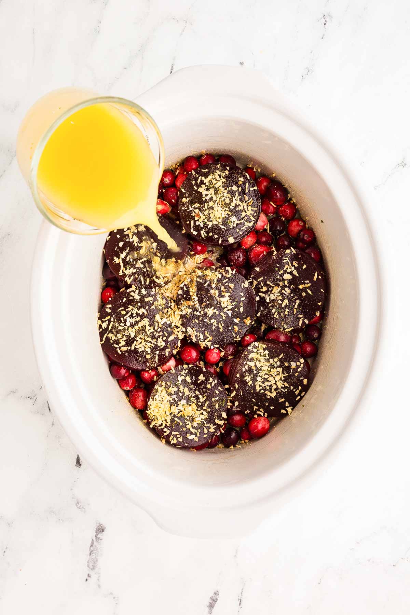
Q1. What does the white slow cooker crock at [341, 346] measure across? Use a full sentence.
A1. The white slow cooker crock at [341, 346] measures 0.244m across.

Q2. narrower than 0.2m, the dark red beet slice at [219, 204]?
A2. Yes.

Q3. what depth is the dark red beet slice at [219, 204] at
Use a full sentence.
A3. From the lens, the dark red beet slice at [219, 204] is about 0.485m away.

